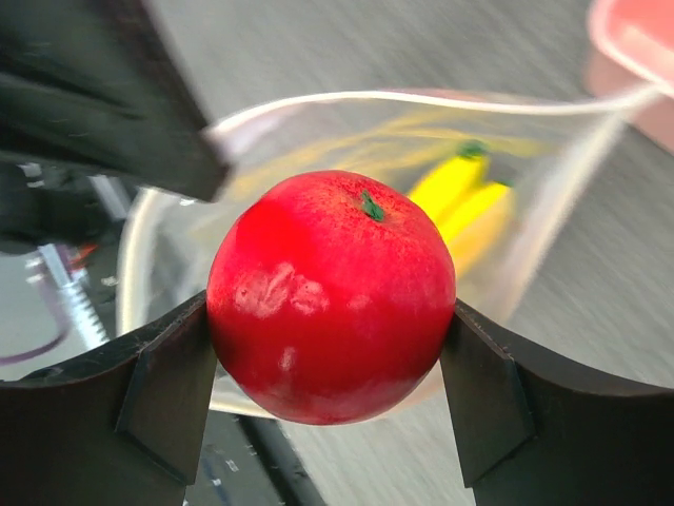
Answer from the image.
The span of the red apple from edge to edge is 7.2 centimetres.
